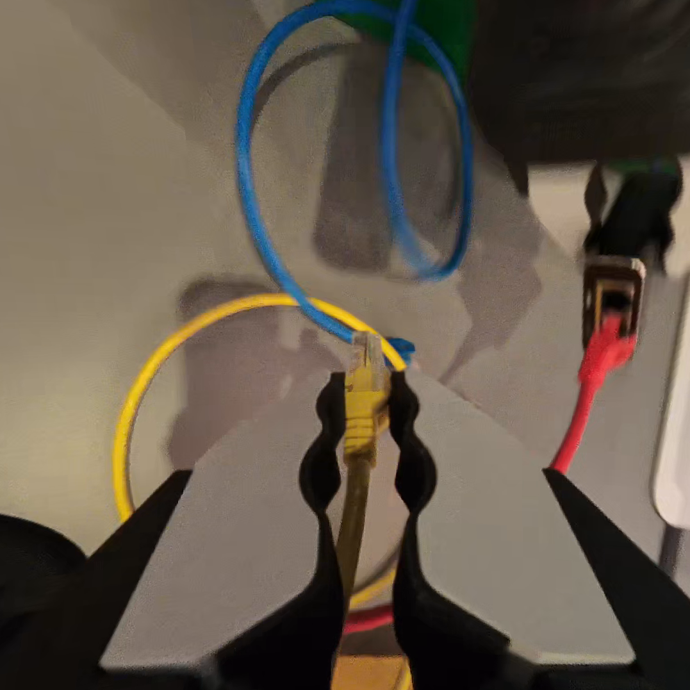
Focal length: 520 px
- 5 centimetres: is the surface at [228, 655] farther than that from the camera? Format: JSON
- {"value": true}
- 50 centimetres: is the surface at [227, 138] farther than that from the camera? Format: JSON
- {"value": false}
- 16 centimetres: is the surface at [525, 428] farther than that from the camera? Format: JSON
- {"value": true}
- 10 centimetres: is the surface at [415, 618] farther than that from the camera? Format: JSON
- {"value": false}
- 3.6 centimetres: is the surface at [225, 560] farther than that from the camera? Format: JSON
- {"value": true}
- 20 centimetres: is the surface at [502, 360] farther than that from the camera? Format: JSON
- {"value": true}
